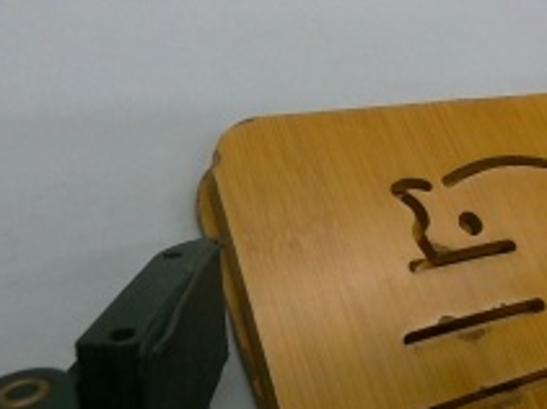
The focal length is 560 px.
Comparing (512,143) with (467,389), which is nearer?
(467,389)

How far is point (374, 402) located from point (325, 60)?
3.88 inches

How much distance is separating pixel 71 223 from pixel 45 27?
0.187 feet

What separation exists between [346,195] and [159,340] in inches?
2.75

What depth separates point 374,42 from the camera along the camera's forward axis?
0.172 metres

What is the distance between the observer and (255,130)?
0.445 feet

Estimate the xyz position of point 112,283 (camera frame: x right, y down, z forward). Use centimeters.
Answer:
(-3.3, 1.7, 12.1)

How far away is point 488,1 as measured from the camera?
0.194 m

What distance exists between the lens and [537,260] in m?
0.129

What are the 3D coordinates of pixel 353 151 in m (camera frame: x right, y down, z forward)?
(0.020, -0.013, 0.137)

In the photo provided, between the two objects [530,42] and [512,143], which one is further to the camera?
[530,42]

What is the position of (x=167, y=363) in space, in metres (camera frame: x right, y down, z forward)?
(-0.013, 0.020, 0.072)

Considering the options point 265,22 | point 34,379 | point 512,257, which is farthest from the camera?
point 265,22

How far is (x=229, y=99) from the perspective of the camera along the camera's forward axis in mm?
150

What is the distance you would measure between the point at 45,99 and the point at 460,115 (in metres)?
0.103

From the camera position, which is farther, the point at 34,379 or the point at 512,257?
the point at 512,257

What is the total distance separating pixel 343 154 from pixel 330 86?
3.1cm

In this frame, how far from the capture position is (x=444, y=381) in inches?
4.38

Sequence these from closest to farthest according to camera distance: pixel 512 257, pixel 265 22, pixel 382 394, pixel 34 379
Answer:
pixel 34 379 < pixel 382 394 < pixel 512 257 < pixel 265 22

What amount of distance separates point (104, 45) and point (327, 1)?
0.068 metres

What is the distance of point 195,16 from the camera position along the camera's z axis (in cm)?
16.4

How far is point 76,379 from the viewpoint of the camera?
0.224 feet

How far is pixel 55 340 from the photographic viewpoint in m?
0.114
